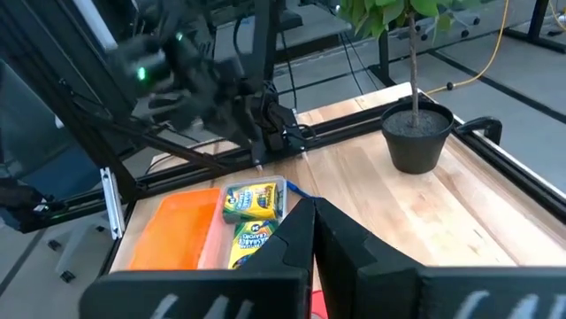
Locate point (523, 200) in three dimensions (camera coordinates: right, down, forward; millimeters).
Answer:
(369, 65, 447)

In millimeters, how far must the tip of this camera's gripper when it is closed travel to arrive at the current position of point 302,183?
493

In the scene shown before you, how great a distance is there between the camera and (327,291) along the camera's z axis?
0.082 meters

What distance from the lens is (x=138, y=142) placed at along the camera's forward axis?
612 millimetres

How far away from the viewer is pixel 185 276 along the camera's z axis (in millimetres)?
35

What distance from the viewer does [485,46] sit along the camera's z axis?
286.3 cm

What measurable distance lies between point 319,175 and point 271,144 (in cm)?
13.2

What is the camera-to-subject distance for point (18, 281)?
1.735 meters

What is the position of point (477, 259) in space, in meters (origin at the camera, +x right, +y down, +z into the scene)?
(0.260, 0.137, 0.394)

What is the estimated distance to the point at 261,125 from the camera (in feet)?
1.996

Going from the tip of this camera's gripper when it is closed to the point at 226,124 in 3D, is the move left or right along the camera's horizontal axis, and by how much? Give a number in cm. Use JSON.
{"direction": "left", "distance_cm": 10.3}

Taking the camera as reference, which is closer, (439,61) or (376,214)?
(376,214)

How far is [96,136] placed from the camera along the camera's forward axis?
0.581m

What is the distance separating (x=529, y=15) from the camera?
118.16 inches

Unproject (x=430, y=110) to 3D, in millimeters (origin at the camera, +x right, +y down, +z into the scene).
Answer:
(271, -94, 548)

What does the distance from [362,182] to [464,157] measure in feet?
0.658

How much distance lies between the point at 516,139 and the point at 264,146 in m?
1.801

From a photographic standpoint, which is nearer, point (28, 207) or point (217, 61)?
point (217, 61)

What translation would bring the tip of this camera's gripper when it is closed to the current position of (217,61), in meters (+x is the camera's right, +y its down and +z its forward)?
(-0.115, -0.161, 0.310)

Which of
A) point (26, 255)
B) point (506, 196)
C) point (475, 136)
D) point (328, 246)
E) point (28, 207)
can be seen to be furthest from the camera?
point (26, 255)

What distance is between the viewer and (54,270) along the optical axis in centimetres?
172.8

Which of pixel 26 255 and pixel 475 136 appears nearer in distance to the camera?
pixel 475 136

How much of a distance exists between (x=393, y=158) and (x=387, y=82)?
94.49 inches

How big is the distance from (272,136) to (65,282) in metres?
1.759

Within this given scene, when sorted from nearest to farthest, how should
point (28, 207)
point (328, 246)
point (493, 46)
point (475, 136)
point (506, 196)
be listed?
point (328, 246) < point (506, 196) < point (475, 136) < point (28, 207) < point (493, 46)

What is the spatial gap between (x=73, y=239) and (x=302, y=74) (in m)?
2.594

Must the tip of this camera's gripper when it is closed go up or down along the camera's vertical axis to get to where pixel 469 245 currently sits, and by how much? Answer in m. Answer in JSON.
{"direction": "down", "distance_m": 0.105}
